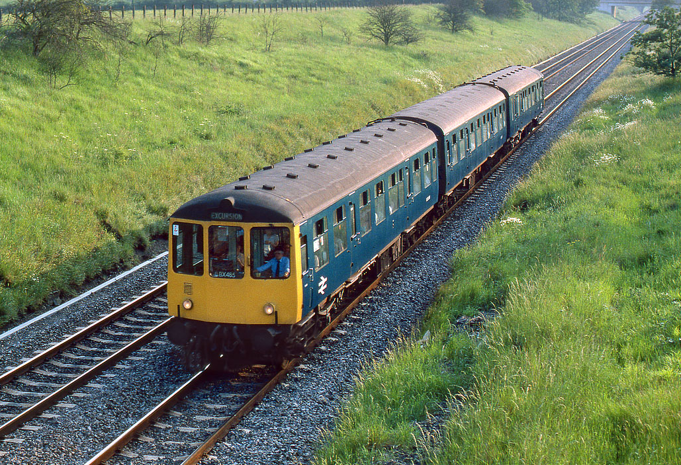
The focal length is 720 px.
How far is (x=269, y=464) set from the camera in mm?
8265

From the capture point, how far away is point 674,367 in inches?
334

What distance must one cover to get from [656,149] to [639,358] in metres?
15.5

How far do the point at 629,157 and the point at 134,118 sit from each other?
54.0 ft

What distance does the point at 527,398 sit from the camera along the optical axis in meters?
7.75

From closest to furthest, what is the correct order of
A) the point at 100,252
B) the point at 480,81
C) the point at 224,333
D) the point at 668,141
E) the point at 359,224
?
the point at 224,333 → the point at 359,224 → the point at 100,252 → the point at 668,141 → the point at 480,81

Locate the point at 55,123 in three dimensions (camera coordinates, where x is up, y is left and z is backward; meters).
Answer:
(3.45, 9.01, -22.26)

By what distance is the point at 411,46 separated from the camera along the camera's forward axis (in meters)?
53.6

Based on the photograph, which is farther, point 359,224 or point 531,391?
point 359,224

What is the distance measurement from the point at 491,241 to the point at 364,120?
16.8 metres

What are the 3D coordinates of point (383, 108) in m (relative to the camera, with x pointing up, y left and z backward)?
(5.94, -2.06, -34.29)

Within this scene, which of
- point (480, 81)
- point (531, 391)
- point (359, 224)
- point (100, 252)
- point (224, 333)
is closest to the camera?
point (531, 391)

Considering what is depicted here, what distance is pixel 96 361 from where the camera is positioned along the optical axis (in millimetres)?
11267

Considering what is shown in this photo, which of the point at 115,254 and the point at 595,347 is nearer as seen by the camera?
the point at 595,347

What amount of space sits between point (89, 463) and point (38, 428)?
1.47 m

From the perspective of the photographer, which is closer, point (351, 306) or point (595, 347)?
point (595, 347)

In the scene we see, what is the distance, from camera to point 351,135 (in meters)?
16.3

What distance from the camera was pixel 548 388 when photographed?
808 centimetres

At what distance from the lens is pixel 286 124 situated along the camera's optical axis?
27.9 metres

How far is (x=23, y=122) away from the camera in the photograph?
2155 cm

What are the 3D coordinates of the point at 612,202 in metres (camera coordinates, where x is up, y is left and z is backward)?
(0.72, -6.54, -17.41)

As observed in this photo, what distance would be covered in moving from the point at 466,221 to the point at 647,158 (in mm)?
6489

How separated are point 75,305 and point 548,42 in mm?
74184
